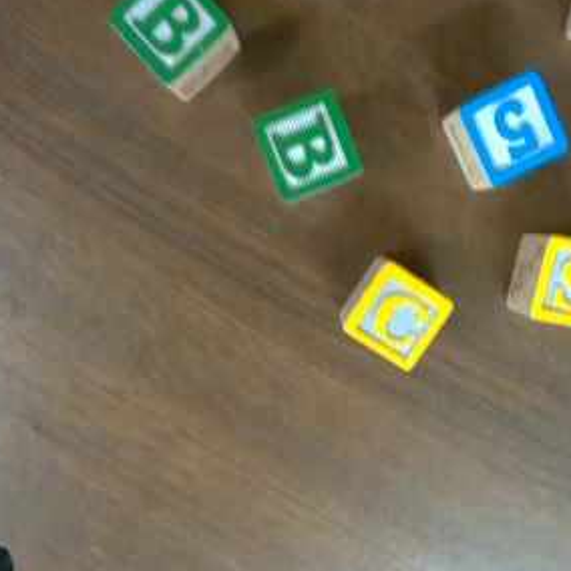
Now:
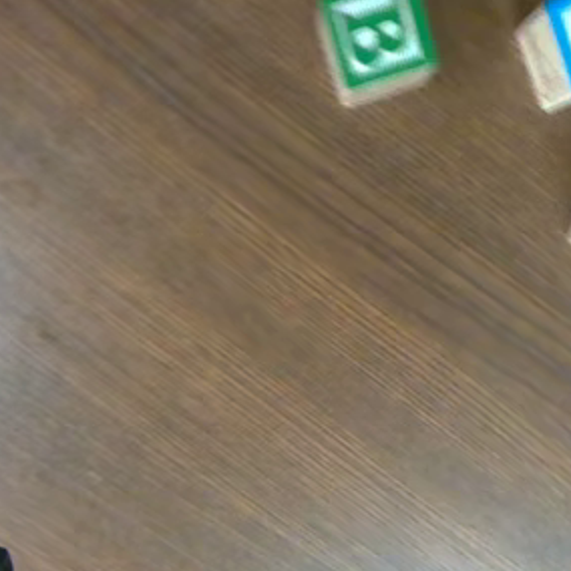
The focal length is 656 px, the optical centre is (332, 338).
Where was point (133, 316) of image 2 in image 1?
[116, 406]
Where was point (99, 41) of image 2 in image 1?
[58, 163]
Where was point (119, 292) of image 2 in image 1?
[101, 386]
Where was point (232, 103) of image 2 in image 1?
[185, 208]
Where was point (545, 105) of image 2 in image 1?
[473, 186]
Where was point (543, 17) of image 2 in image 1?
[459, 118]
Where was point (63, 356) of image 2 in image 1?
[56, 447]
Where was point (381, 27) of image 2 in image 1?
[310, 142]
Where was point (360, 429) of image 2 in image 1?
[332, 488]
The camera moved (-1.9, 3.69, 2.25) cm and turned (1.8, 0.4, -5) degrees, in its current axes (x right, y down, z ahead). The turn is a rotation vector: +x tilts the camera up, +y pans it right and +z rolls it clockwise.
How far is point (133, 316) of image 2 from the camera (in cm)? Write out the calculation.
Match in image 1: (116, 406)
Lens distortion: small
Without the rotation = (116, 406) rotated by (-1.8, -0.4, 5) degrees = (104, 408)
Disparity in y = 408 - 316 = 92 px
Pixels from centre = 408 - 338 = 70 px
Depth = (focal length · move down - pixels from centre · move ahead) / disparity = (656 · 3.69 - 70 · 2.25) / 92 = (2420.64 - 157.5) / 92 = 2263.14 / 92 = 24.6 cm
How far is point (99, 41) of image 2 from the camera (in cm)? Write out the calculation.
Match in image 1: (58, 163)
Lens distortion: small
Without the rotation = (58, 163) rotated by (-1.8, -0.4, 5) degrees = (70, 161)
Disparity in y = 161 - 41 = 120 px
Pixels from centre = 161 - 338 = -177 px
Depth = (focal length · move down - pixels from centre · move ahead) / disparity = (656 · 3.69 - (-177) · 2.25) / 120 = (2420.64 - (-398.25)) / 120 = 2818.89 / 120 = 23.5 cm
